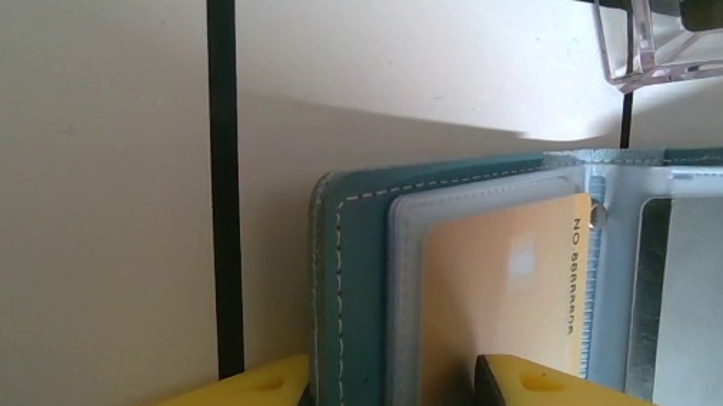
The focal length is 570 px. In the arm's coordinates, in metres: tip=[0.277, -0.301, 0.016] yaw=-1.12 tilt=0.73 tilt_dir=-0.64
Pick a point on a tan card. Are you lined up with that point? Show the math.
Tan card: pixel (492, 299)
Where the gripper would land if it went straight down: (404, 379)
Gap right in the picture ≈ 0.014 m
Gap up in the picture ≈ 0.012 m
Picture right, in the arm's axes = (cos(yaw), sin(yaw)) = (cos(-1.12), sin(-1.12)) = (0.436, -0.900)
Picture up, in the arm's axes = (-sin(yaw), cos(yaw)) = (0.900, 0.436)
Move = gap right · picture right + gap up · picture up = 0.014 · (0.436, -0.900) + 0.012 · (0.900, 0.436) = (0.017, -0.007) m
Goal = tip + move = (0.277, -0.301) + (0.017, -0.007) = (0.294, -0.308) m
Length of the move = √(0.017² + (-0.007)²) = 0.018 m
Lined up (within 0.02 m)? 0.018 < 0.02, so yes
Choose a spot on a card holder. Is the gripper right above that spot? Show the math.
Card holder: pixel (346, 299)
Where the gripper would land if it went straight down: (404, 379)
Gap right in the picture ≈ -0.015 m
Gap up in the picture ≈ 0.019 m
Picture right, in the arm's axes = (cos(yaw), sin(yaw)) = (cos(-1.12), sin(-1.12)) = (0.436, -0.900)
Picture up, in the arm's axes = (-sin(yaw), cos(yaw)) = (0.900, 0.436)
Move = gap right · picture right + gap up · picture up = -0.015 · (0.436, -0.900) + 0.019 · (0.900, 0.436) = (0.011, 0.022) m
Goal = tip + move = (0.277, -0.301) + (0.011, 0.022) = (0.288, -0.279) m
Length of the move = √(0.011² + 0.022²) = 0.025 m
Lined up (within 0.02 m)? 0.025 ≥ 0.02, so no
